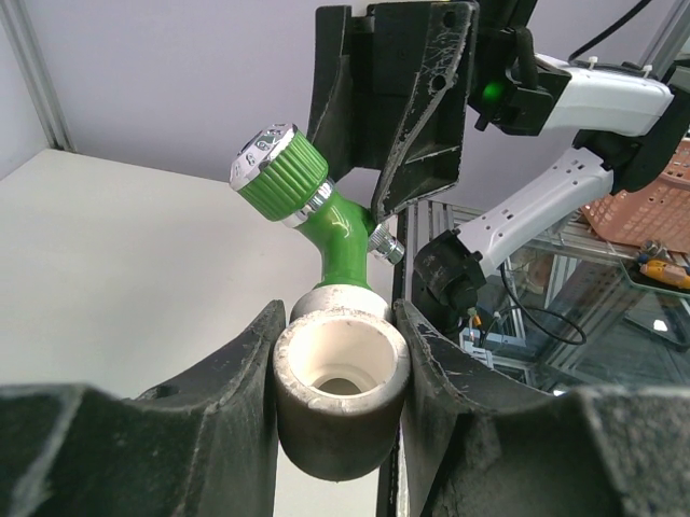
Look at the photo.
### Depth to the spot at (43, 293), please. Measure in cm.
about 57.6 centimetres

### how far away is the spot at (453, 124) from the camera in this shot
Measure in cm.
about 24.7 centimetres

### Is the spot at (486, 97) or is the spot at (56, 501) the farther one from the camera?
the spot at (486, 97)

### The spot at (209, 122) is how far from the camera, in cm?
about 80.7 centimetres

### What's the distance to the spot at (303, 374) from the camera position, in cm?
about 8.5 centimetres

